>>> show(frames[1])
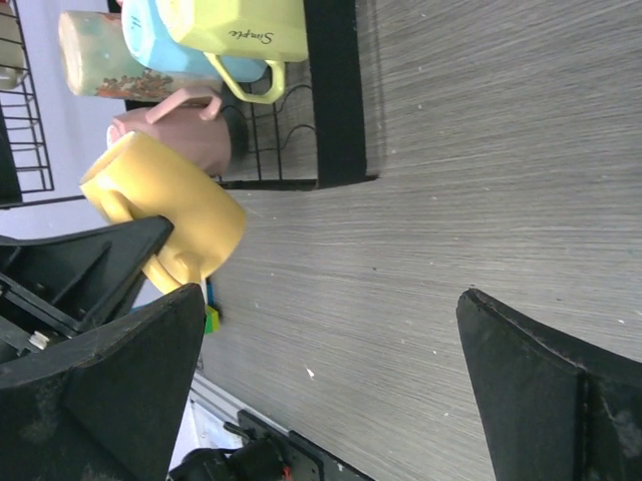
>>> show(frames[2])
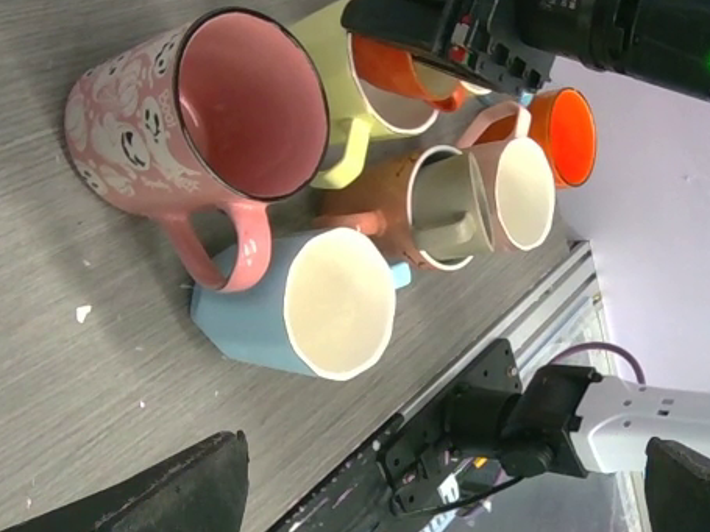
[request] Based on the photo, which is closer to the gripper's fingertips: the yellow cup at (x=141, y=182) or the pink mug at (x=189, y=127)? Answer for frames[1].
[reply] The yellow cup
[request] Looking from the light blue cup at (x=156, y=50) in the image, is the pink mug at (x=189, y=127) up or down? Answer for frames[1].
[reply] Down
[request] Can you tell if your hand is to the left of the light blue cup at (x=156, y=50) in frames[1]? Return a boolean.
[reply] False
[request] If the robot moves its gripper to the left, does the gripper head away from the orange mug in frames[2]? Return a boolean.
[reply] False
